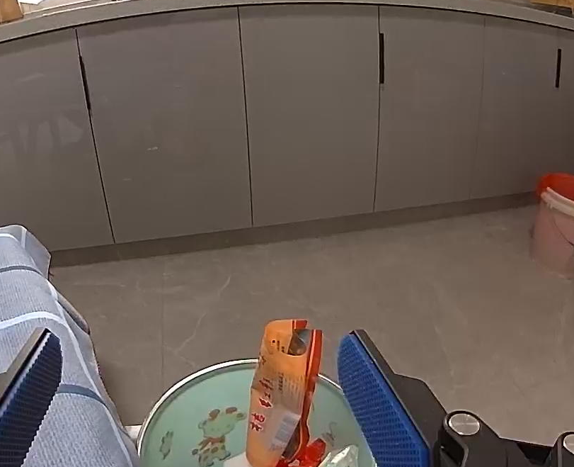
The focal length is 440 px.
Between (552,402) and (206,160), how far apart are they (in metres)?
1.11

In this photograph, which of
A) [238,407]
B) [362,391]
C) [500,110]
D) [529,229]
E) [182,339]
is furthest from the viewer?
[529,229]

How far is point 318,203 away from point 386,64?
471 millimetres

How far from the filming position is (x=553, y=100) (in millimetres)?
1412

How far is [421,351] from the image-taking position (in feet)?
3.31

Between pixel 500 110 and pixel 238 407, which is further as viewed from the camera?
pixel 500 110

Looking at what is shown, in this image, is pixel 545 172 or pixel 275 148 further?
pixel 545 172

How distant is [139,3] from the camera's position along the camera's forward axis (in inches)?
37.09

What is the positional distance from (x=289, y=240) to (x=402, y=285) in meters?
0.40

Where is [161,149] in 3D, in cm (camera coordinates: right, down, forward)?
(-34.2, -23.1, 115.2)

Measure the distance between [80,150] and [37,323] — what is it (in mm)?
875

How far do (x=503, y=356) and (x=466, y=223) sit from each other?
651mm

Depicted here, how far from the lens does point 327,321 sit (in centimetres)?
110.5

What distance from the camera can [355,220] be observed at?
1.43 meters

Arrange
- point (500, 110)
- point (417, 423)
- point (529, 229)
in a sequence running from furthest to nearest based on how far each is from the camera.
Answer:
point (529, 229) → point (500, 110) → point (417, 423)

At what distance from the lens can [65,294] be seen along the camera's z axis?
116.1 cm

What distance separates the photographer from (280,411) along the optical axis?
41.6cm

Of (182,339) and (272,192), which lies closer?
(182,339)

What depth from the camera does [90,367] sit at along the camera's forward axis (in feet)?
1.17

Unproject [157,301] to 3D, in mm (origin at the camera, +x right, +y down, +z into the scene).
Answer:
(-352, 189, 1157)

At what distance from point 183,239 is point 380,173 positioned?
653mm

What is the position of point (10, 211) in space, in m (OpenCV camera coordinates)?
(-0.814, -0.063, 1.109)

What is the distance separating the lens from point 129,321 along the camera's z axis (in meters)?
1.08
